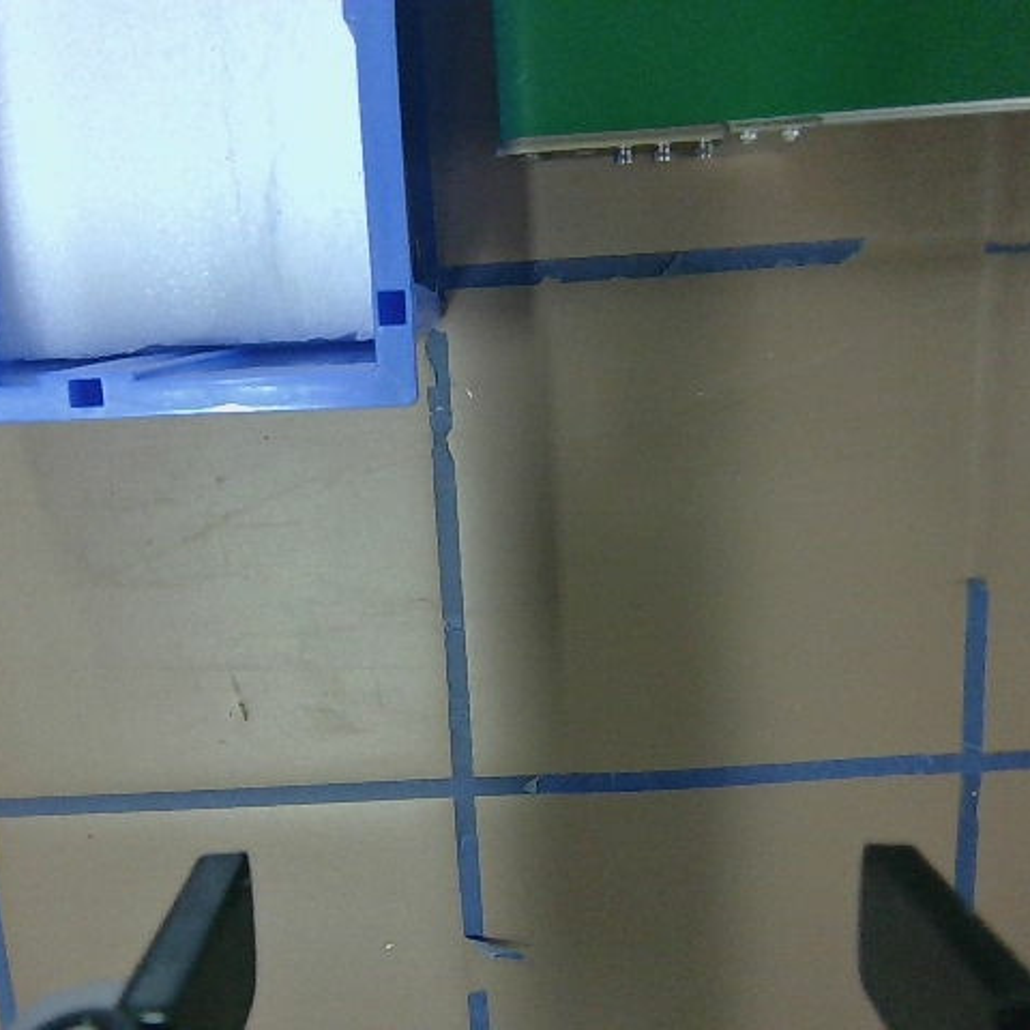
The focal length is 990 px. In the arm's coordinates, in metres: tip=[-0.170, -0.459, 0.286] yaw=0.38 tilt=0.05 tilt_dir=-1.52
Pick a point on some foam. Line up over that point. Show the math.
Foam: pixel (168, 144)
Where the gripper would land: (513, 540)
Offset right in the picture ≈ -0.134 m
Offset up in the picture ≈ 0.169 m
Picture right, in the arm's axes = (cos(yaw), sin(yaw)) = (cos(0.38), sin(0.38)) = (0.929, 0.371)
Picture up, in the arm's axes = (-sin(yaw), cos(yaw)) = (-0.371, 0.929)
Move = offset right × picture right + offset up × picture up = -0.134 × (0.929, 0.371) + 0.169 × (-0.371, 0.929) = (-0.187, 0.107) m
New position = tip + move = (-0.170, -0.459) + (-0.187, 0.107) = (-0.357, -0.352) m
Distance to move = √((-0.187)² + 0.107²) = 0.215 m
Lined up already (within 0.02 m)? 0.215 ≥ 0.02, so no
